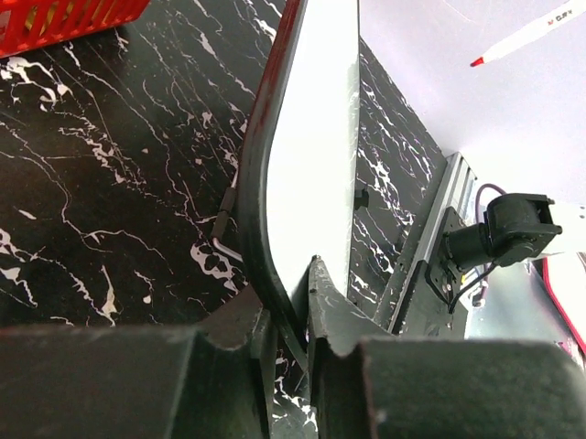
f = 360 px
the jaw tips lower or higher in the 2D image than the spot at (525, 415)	higher
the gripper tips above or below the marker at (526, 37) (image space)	below
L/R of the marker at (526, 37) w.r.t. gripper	right
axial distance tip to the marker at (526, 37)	13.5 centimeters
